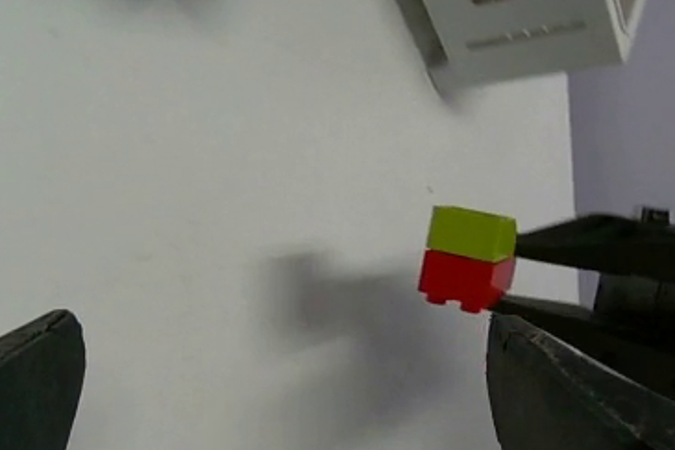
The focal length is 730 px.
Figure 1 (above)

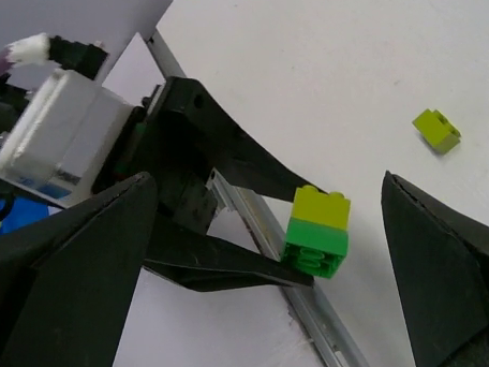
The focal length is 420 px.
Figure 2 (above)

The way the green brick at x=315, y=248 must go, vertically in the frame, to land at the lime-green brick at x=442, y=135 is up.
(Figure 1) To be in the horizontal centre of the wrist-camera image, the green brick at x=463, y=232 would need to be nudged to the left.
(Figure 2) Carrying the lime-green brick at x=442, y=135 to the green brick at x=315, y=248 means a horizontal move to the left in the frame.
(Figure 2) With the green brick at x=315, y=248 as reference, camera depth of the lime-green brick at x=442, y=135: farther.
